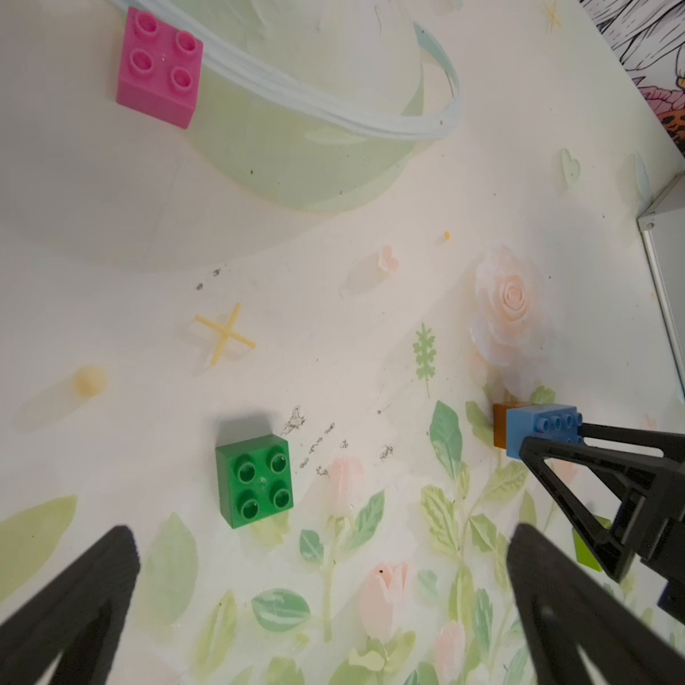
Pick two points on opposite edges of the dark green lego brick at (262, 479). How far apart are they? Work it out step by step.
Real size ≈ 3.3 cm
Edge pixels: (219, 486), (290, 475)
Size in the image = √((290 - 219)² + (486 - 475)²) = 72 px
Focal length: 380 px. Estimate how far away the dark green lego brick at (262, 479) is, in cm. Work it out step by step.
Distance from the camera = focal length × real size / size in the image = 380 × 3.3 / 72 = 17.4 cm
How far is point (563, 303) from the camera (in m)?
0.36
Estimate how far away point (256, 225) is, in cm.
20.8
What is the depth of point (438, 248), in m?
0.28
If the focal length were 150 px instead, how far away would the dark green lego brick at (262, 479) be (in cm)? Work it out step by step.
Distance from the camera = focal length × real size / size in the image = 150 × 3.3 / 72 = 6.9 cm
